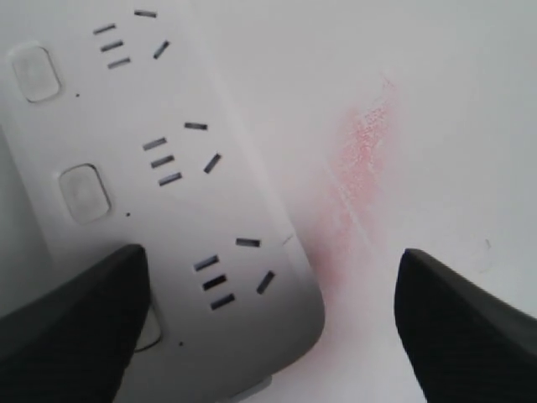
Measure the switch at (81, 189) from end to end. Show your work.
Physical size ≈ 1.7 cm
Edges: (73, 168), (94, 219)
Size in the image = √((94 - 73)² + (219 - 168)²) = 55 px
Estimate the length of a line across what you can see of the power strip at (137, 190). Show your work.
Physical size ≈ 6.8 cm
Edges: (43, 233), (248, 141)
Size in the image = √((248 - 43)² + (233 - 141)²) = 225 px
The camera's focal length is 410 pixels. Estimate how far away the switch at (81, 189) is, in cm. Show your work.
Depth = focal length × physical size / size in the image = 410 × 1.7 / 55 = 12.7 cm
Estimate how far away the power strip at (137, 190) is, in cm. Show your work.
Depth = focal length × physical size / size in the image = 410 × 6.8 / 225 = 12.4 cm
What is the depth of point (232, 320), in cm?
12.2
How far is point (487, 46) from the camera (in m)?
0.175
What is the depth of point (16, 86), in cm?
13.1
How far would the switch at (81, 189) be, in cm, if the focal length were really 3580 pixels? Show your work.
Depth = focal length × physical size / size in the image = 3580 × 1.7 / 55 = 110.7 cm
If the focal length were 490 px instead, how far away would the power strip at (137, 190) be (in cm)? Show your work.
Depth = focal length × physical size / size in the image = 490 × 6.8 / 225 = 14.8 cm
